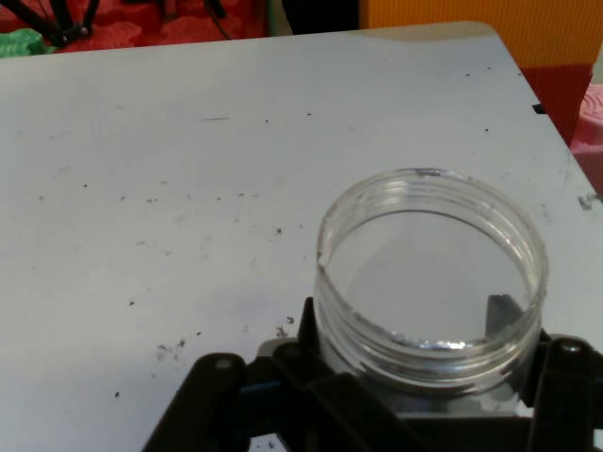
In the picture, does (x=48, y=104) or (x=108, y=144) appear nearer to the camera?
(x=108, y=144)

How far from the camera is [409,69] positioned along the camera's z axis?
0.588 metres

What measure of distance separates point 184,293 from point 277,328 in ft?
0.240

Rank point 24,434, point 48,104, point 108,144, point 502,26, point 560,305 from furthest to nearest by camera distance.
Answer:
point 502,26 > point 48,104 > point 108,144 > point 560,305 > point 24,434

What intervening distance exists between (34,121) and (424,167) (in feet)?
1.257

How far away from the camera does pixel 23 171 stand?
50.7cm

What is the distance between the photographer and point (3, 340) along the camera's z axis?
372mm

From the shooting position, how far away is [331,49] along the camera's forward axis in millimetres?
632

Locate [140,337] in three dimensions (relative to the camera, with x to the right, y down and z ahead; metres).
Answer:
(-0.103, 0.071, 0.366)

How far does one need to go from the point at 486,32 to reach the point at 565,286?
1.201ft

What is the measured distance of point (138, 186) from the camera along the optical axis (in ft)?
1.575

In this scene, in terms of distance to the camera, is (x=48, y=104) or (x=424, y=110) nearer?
(x=424, y=110)

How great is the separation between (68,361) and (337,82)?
36.9 cm

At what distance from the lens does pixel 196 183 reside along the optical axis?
47.7 centimetres

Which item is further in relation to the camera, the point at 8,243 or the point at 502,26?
the point at 502,26

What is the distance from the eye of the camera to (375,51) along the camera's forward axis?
620 millimetres

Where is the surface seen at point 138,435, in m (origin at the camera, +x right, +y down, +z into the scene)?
(-0.090, 0.116, 0.317)

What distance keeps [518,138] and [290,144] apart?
7.65 inches

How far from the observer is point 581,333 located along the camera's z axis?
0.341m

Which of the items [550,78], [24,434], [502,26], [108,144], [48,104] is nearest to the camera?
[24,434]

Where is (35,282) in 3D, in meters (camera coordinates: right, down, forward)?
(-0.189, 0.040, 0.409)

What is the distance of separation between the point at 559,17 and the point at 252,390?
2.346ft

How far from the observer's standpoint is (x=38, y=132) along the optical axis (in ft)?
1.814
